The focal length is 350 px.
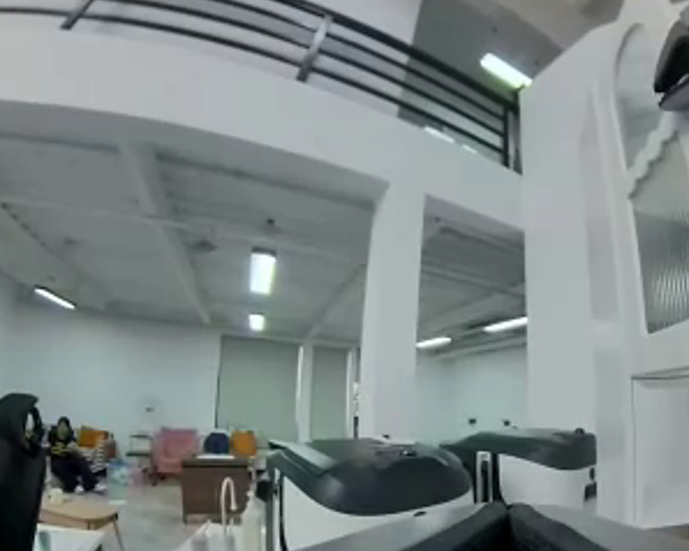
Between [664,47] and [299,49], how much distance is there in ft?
7.940

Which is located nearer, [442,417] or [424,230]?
[424,230]

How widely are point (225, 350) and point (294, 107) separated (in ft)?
17.478

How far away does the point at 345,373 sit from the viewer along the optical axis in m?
6.357

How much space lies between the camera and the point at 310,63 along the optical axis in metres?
2.199

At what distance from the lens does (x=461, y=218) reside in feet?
7.115

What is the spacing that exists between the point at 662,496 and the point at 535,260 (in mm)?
1759

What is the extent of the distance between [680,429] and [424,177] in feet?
6.020

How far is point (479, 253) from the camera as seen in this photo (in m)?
2.995

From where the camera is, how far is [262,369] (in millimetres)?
6482

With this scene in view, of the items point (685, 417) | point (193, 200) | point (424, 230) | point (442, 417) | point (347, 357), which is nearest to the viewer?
point (685, 417)

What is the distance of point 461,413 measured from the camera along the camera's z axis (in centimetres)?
533.5

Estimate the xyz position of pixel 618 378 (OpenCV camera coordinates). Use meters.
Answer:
(0.447, 0.169, 0.444)

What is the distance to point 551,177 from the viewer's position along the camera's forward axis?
77.68 inches

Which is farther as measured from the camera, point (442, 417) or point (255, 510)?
point (442, 417)

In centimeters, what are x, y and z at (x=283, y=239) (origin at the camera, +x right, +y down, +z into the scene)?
(-52.1, -30.3, 321.0)

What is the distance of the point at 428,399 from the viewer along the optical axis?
18.696 ft

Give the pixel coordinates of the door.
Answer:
(671, 246)
